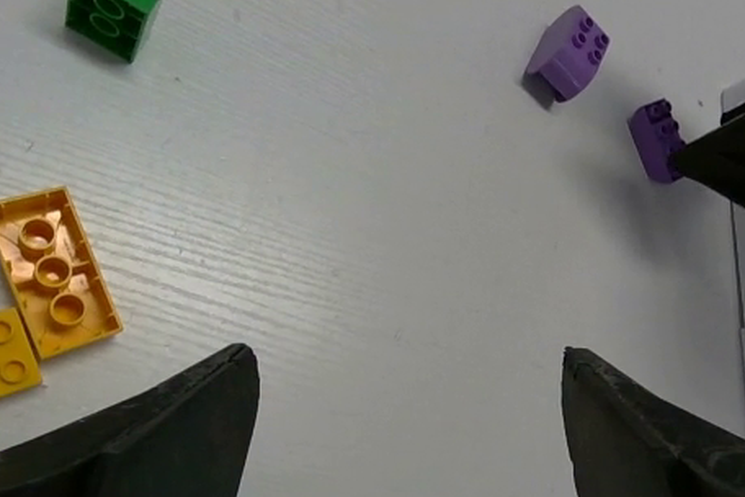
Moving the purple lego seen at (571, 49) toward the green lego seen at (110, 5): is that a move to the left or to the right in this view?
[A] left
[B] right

[A]

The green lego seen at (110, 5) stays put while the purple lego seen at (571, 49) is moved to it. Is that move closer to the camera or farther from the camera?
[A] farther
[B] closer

[B]

